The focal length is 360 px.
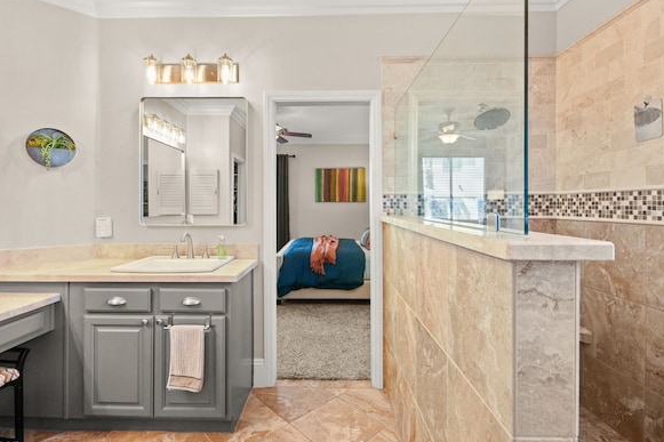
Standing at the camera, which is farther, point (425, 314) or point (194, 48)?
point (194, 48)

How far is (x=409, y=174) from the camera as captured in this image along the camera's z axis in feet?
7.32

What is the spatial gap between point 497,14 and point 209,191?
2.03 m

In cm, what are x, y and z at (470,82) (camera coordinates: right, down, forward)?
(45, -45, 120)

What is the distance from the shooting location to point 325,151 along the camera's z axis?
7.11m

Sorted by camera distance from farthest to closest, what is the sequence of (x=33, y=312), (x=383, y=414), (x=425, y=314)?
(x=383, y=414) → (x=33, y=312) → (x=425, y=314)

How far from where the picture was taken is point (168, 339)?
1.91 metres

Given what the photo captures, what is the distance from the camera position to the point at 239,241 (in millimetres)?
2531

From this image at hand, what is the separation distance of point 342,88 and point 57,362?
2.36 meters

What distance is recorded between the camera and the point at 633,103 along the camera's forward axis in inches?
75.5

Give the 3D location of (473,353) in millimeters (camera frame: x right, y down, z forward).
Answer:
(384, 360, 1000)

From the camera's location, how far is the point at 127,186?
8.21 feet

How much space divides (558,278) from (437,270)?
54 centimetres

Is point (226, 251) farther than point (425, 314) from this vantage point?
Yes

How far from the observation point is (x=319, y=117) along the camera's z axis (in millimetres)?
5297

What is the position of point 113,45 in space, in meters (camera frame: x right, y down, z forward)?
(-1.52, -1.22, 2.46)

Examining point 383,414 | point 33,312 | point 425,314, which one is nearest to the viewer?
point 425,314

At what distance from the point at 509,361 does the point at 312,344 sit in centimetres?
259

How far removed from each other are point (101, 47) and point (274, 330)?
7.62 feet

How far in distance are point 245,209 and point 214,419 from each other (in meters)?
1.29

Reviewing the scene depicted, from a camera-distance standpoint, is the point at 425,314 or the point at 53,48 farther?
the point at 53,48

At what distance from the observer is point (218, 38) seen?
97.7 inches

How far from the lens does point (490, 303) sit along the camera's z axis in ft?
2.95
